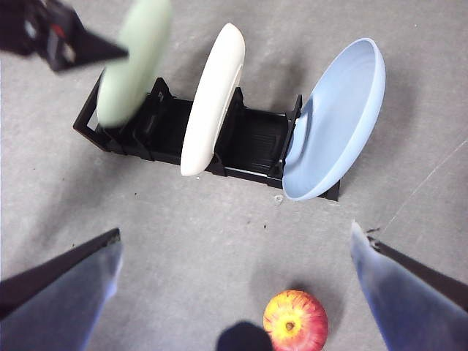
**on the wrist cam picture how far up or down is the apple near <295, 316> from where the fingers aim
[meters]**
Moving 0.194 m down aligns it.

**Straight-line distance, gripper fingertips to the blue plate near <337, 121> (meters)?**
0.314 m in a straight line.

**Given the gripper's current pointing direction, how far ahead of the fingertips is the apple near <295, 316> (meters)?**
About 0.156 m.

**Is the apple near <295, 316> leftward or rightward of the gripper?**
Right, no doubt.

